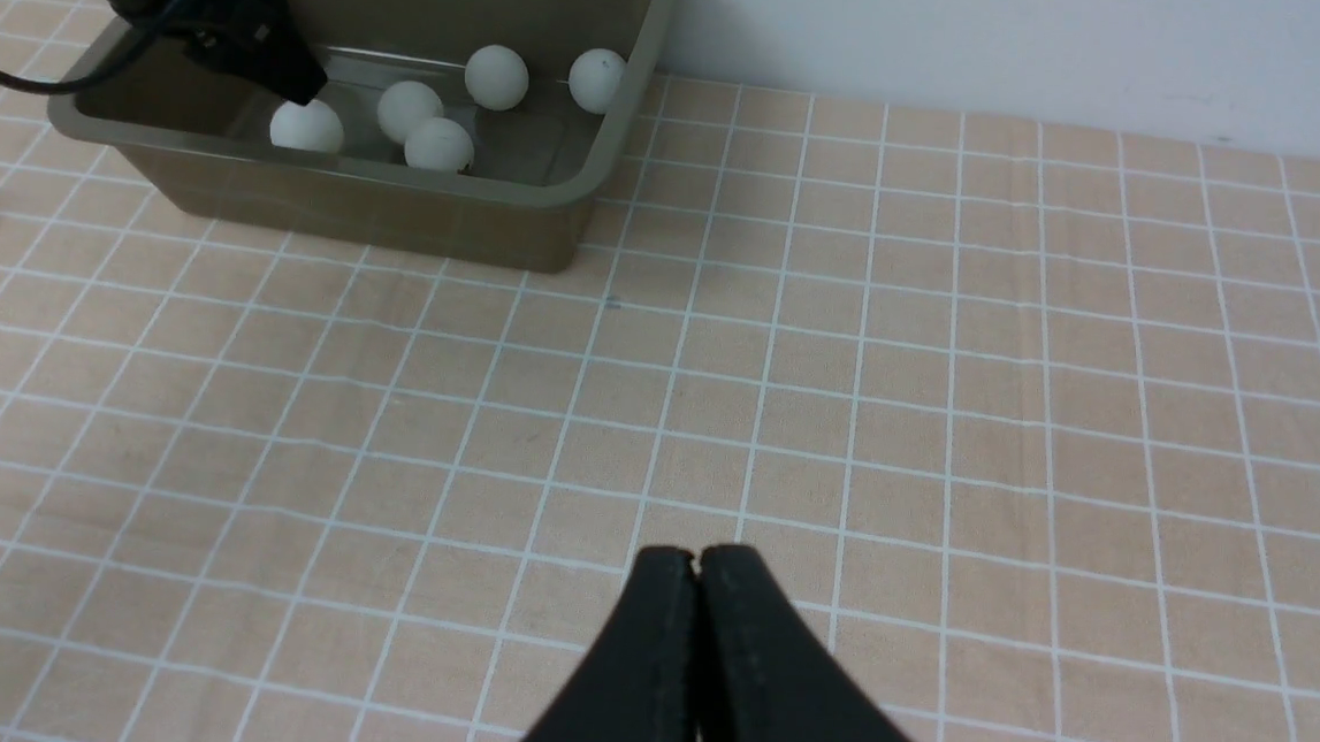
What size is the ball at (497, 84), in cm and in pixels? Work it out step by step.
Actual size ≈ 4.0 cm
Edges: (497, 45), (497, 109)
Size in the image = 109 - 45 = 64 px
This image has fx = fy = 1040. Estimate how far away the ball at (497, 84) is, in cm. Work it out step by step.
Depth = focal length × actual size / size in the image = 1040 × 4.0 / 64 = 65.0 cm
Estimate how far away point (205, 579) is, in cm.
48.0
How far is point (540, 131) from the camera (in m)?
0.662
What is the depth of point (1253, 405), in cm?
53.0
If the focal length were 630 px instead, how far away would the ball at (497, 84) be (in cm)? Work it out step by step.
Depth = focal length × actual size / size in the image = 630 × 4.0 / 64 = 39.4 cm
